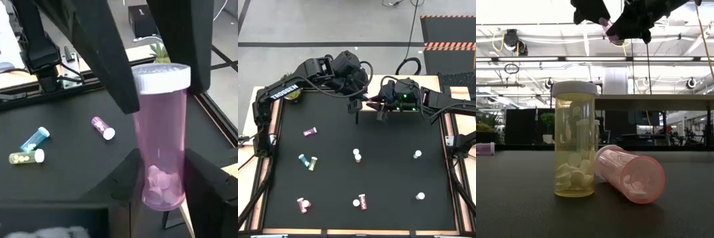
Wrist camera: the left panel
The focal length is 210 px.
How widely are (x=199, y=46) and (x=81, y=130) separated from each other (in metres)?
0.447

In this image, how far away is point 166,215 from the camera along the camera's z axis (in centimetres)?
30.1

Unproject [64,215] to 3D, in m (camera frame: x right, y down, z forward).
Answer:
(-0.009, 0.016, 0.036)

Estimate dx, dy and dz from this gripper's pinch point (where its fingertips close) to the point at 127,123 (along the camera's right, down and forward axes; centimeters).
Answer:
(-0.1, -0.9, 40.0)

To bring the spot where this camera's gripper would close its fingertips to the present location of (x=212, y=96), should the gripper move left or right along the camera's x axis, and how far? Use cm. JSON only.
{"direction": "right", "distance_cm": 79.3}

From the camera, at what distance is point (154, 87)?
0.074 meters

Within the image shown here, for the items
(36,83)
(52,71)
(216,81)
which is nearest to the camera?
(52,71)

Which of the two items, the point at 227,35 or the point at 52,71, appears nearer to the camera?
the point at 52,71

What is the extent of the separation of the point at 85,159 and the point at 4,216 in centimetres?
42.2

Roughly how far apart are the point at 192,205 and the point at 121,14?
3.481 m

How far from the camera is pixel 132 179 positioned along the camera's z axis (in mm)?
71

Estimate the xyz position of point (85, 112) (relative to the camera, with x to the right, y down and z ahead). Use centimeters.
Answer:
(-8.4, -1.7, 54.8)

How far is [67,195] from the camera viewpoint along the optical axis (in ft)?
1.309

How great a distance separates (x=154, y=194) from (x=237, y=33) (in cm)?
302.5

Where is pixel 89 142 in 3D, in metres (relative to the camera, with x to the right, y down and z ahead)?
(-0.064, 0.052, 0.479)

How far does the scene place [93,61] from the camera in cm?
7.4

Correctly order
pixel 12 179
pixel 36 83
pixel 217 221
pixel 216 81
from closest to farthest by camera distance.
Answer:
1. pixel 217 221
2. pixel 12 179
3. pixel 36 83
4. pixel 216 81

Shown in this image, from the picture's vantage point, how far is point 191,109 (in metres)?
0.517

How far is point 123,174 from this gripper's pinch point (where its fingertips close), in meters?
0.038

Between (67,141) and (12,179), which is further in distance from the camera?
(67,141)

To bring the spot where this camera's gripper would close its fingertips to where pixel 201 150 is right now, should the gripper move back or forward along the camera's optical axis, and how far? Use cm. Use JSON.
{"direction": "forward", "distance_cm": 32.6}

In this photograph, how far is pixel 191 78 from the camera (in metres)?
0.088

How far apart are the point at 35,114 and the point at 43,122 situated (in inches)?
1.70

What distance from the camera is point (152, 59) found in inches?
25.48

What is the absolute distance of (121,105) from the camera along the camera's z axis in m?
0.077

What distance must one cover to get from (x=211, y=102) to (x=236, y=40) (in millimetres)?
2402

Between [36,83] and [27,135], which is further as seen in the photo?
[36,83]
